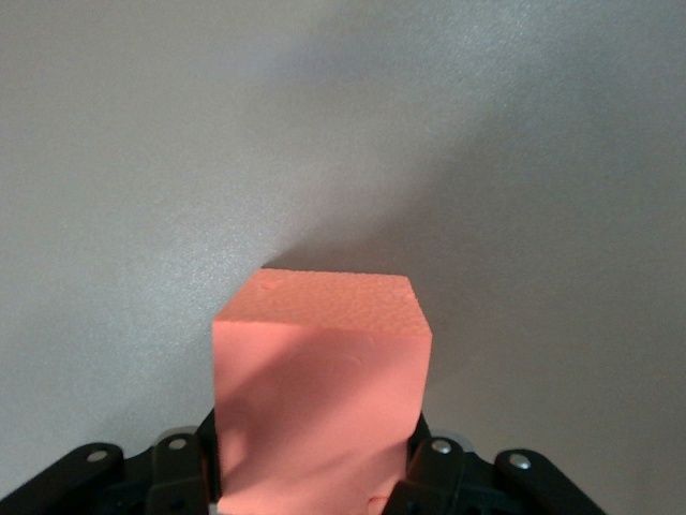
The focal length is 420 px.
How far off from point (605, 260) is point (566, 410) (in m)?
0.068

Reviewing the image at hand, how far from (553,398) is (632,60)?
140mm

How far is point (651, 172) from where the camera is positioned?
0.163 m

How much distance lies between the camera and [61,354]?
0.585 feet

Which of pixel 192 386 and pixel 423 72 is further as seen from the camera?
pixel 192 386

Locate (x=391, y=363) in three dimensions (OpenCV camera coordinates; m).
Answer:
(0.012, 0.027, 0.112)

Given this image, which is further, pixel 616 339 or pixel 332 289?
pixel 616 339

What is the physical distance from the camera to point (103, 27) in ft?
0.504

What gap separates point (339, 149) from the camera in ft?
0.531

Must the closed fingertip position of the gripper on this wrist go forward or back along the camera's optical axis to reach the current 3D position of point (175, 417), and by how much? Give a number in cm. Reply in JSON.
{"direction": "forward", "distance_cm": 2.0}

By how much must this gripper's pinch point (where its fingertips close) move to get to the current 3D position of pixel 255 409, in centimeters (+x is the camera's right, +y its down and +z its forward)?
(-1.5, -2.2, -5.0)

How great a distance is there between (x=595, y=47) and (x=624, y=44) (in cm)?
1.1

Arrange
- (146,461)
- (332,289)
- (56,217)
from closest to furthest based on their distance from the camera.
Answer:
(146,461) → (332,289) → (56,217)

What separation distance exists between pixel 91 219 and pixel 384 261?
0.394 feet

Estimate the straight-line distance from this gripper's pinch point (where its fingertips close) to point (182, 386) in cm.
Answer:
6.4

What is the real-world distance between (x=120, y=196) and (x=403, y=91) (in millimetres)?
119

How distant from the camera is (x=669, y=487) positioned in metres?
0.190

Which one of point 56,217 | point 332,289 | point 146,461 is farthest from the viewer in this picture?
point 56,217

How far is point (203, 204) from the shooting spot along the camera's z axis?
0.166 m

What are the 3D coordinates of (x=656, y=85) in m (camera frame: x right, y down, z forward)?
(0.118, -0.067, 0.157)

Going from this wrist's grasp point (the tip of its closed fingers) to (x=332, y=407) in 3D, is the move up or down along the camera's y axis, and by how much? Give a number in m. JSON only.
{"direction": "up", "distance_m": 0.022}

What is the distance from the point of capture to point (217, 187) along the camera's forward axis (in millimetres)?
165

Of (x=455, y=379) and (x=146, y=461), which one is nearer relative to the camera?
(x=146, y=461)

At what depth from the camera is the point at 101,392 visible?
0.597ft

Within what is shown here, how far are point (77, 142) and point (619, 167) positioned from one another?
0.700 feet

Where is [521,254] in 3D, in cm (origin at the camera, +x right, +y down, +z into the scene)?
(7.2, -0.3, 17.0)

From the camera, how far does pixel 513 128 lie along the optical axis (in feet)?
0.525
